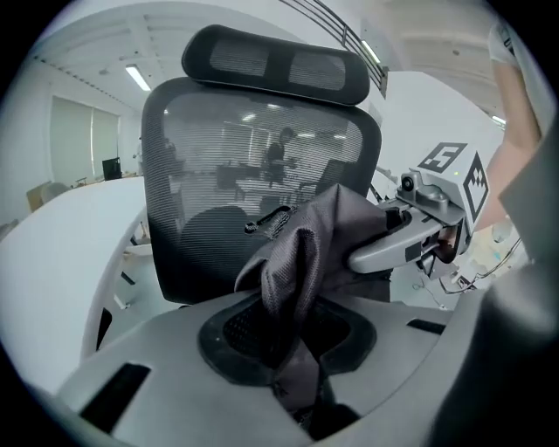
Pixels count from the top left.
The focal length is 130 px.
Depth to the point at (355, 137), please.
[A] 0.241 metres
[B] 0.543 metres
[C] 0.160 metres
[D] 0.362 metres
[A]
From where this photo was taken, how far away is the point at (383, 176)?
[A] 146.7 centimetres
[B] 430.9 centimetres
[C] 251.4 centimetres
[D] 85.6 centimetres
[A]
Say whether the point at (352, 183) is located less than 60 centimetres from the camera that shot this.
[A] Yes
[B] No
[A]
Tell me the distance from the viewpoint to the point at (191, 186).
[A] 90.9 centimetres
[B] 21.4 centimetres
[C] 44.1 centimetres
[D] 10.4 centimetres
[B]
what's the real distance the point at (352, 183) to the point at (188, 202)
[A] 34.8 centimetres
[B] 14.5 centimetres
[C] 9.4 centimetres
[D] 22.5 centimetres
[A]
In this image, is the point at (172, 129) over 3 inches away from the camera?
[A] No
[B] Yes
[B]
